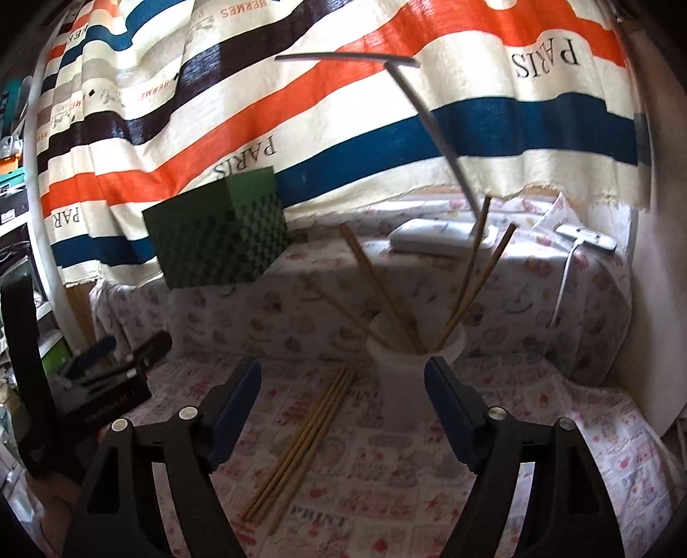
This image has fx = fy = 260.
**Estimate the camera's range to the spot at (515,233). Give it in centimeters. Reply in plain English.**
The depth of the spot at (515,233) is 31.3 cm.

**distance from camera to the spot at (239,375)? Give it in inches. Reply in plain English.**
The estimated depth of the spot at (239,375) from the camera is 3.7 in.

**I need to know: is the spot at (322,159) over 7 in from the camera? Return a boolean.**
true

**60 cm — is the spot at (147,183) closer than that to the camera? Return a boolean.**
true

